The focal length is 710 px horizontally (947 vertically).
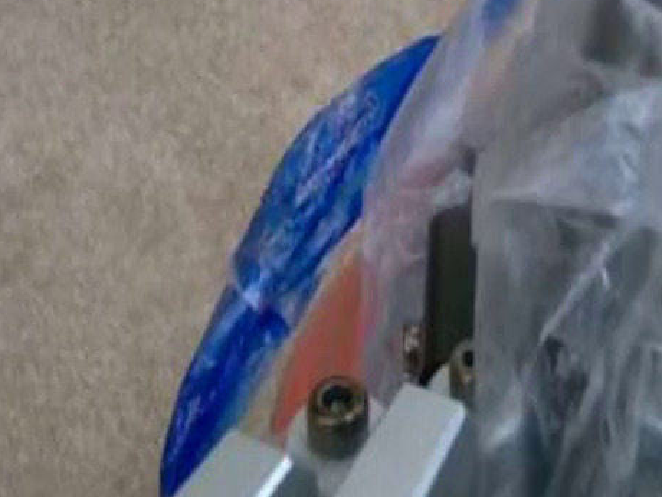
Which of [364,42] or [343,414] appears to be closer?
[343,414]

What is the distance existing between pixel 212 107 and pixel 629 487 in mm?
493

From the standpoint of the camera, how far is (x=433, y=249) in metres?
0.114

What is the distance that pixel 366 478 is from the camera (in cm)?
7.9

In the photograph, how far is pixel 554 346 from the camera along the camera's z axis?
0.310ft

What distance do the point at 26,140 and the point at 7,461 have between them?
0.567ft

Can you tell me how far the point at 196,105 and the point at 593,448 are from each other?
490 mm

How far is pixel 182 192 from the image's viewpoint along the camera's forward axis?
0.511 m

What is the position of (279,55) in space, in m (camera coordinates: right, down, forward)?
(-0.040, -0.122, 0.600)

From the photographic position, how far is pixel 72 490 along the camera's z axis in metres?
0.402

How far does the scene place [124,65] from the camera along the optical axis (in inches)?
21.91

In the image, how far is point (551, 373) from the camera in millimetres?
94

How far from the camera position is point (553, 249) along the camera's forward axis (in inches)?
3.81

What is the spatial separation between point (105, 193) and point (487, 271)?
1.411ft

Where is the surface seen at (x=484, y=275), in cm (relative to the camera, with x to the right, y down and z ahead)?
(2.3, 0.3, 10.2)

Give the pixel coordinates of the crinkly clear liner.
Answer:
(628, 110)

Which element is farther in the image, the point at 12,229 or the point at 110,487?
the point at 12,229

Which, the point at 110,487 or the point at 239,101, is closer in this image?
the point at 110,487
